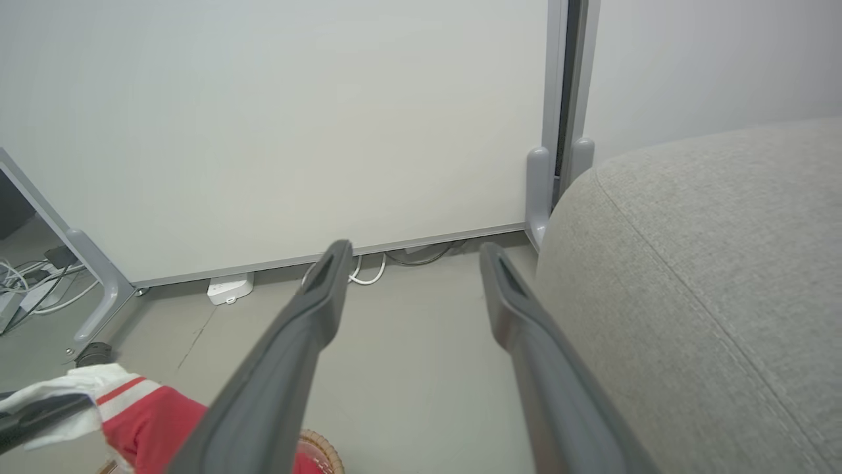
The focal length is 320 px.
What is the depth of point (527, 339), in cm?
7.2
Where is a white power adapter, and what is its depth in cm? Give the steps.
Location: (229, 287)
Edges: (207, 292), (252, 286)
Span in pixels = sqrt((252 - 207)**2 + (292 - 286)**2) = 45 px
Actual span ~ 10.0 cm
Distance = focal length * actual span / span in pixels = 320 * 10.0 / 45 = 71.1 cm
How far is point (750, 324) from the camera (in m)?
0.155
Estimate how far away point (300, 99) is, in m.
0.509
